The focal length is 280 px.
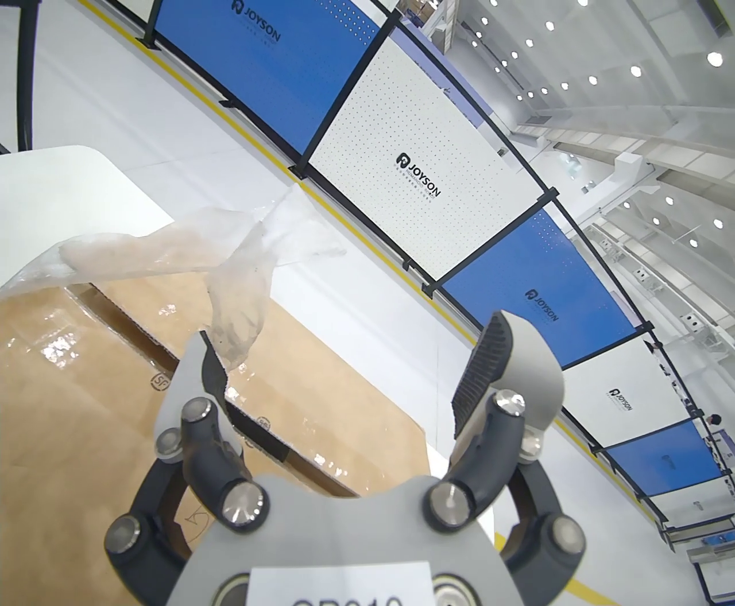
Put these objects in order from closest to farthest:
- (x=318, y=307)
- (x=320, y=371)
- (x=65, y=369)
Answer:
(x=65, y=369), (x=320, y=371), (x=318, y=307)

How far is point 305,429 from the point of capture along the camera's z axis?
0.196 m

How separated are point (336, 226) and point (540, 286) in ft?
5.630

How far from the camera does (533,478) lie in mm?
72

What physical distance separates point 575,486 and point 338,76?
11.908ft

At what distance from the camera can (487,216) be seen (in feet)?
6.812

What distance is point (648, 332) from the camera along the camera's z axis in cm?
211.1

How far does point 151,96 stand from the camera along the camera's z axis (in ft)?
5.265

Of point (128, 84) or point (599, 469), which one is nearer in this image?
point (128, 84)

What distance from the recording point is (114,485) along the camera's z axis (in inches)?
4.98

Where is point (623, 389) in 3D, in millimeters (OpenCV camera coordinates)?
(2468, 795, 2422)

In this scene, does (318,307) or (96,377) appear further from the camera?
(318,307)

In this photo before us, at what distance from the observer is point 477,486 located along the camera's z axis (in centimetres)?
6.0

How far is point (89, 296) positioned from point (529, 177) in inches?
92.70

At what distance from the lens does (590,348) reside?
2342mm

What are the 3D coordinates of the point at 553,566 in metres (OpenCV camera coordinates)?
(0.043, 0.058, 0.056)

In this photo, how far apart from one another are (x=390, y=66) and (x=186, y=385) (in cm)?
227.7

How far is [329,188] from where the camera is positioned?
226.7 cm

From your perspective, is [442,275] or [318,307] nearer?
[318,307]

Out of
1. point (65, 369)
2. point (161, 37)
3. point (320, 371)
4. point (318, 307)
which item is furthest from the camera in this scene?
point (161, 37)

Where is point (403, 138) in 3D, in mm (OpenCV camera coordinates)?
(332, -1169, 1931)

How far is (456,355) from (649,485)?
317.2 cm

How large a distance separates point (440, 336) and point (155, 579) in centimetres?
218.7
